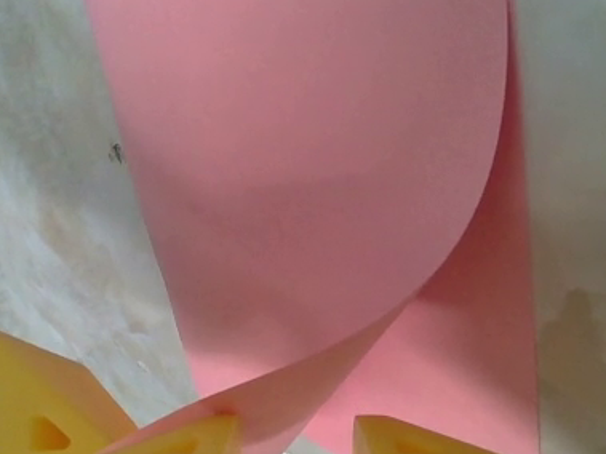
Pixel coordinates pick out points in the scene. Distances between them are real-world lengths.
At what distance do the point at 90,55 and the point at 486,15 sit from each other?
0.105m

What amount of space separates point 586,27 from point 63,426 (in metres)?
0.091

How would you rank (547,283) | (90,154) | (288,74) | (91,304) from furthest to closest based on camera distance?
(91,304)
(90,154)
(288,74)
(547,283)

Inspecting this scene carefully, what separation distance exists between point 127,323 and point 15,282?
0.112 m

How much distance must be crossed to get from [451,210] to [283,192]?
3.7cm

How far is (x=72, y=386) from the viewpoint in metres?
0.110

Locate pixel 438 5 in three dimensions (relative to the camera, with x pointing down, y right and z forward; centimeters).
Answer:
(-2.8, 1.7, 7.9)

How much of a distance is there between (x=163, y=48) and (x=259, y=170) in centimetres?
3.3

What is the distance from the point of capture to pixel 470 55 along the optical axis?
78 mm

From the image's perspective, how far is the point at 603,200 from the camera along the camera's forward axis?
73mm

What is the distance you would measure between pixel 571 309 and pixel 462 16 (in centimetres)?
4.0

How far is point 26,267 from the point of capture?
0.854 ft

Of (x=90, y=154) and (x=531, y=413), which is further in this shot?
(x=90, y=154)

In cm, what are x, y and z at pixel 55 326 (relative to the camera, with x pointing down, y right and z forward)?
(4.2, -10.4, 26.2)

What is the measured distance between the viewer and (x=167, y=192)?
0.148 meters

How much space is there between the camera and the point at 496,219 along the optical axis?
85 millimetres

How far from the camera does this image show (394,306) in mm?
107

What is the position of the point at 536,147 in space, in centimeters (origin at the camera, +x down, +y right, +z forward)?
(-1.0, 2.8, 7.7)

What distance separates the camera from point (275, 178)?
0.383ft

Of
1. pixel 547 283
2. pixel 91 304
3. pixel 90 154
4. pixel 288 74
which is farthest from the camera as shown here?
pixel 91 304

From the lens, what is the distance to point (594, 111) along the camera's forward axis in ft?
0.230

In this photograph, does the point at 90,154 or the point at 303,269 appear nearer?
the point at 303,269

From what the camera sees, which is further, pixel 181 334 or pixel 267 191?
pixel 181 334
